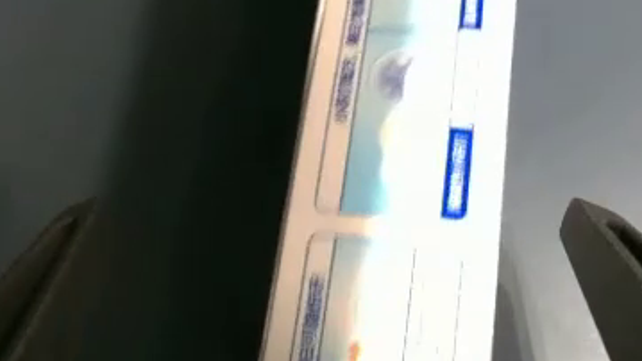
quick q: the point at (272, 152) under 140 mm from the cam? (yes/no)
No.
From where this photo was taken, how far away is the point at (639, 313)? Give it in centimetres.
9.9
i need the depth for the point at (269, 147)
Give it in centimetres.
18.7
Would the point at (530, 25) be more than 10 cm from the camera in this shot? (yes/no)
Yes.
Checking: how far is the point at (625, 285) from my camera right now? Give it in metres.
0.103
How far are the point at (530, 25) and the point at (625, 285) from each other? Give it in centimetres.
11.5
